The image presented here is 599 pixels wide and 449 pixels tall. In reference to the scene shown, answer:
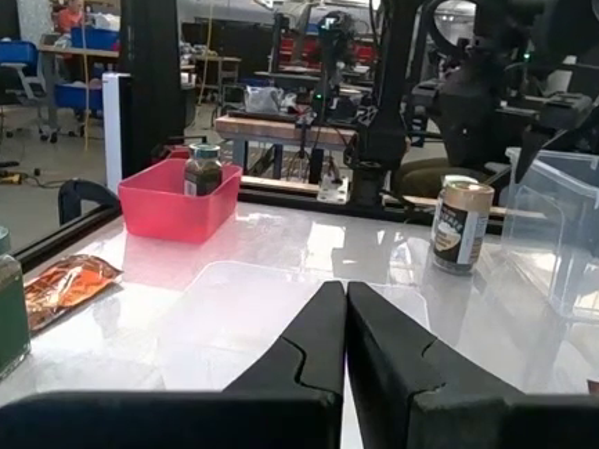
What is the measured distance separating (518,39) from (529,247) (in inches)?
10.84

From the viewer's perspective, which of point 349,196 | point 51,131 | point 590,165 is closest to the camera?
point 590,165

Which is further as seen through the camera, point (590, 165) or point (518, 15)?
point (590, 165)

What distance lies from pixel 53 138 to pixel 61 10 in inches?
49.99

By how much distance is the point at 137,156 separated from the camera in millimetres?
3108

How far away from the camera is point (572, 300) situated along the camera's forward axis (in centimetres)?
48.8

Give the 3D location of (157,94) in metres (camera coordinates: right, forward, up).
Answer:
(-1.002, 3.167, 0.916)

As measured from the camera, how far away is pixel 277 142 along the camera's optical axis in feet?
6.012

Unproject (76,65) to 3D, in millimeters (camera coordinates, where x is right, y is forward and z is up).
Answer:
(-2225, 4492, 1591)

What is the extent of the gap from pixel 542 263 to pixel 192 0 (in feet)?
14.282

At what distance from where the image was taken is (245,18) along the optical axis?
13.857 ft

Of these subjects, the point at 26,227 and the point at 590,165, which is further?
the point at 26,227

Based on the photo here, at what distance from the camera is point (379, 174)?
2.473 ft

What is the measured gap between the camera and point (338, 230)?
2.273 feet

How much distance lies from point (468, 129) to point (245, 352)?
34.3cm

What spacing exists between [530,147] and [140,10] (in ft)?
10.040

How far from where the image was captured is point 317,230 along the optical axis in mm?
685

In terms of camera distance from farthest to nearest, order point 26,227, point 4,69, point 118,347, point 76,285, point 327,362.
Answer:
point 4,69, point 26,227, point 76,285, point 118,347, point 327,362

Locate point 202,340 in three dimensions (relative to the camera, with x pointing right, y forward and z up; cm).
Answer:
(-8.6, 40.0, -10.3)

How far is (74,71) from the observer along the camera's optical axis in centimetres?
449.2

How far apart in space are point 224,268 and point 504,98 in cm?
36.2

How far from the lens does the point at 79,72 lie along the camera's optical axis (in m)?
4.515

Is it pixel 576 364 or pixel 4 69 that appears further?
pixel 4 69
